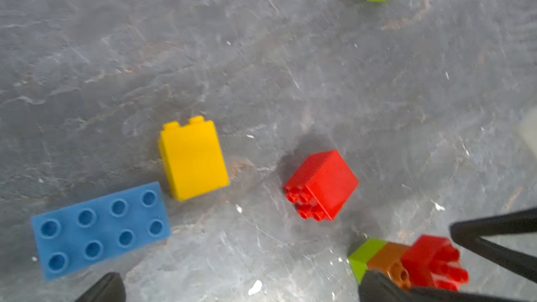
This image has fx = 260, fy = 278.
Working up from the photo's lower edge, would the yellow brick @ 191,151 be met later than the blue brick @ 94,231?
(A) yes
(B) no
(A)
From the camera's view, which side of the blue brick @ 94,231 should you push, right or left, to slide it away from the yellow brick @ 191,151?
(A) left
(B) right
(B)
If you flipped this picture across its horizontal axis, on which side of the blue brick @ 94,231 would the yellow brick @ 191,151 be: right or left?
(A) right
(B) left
(A)
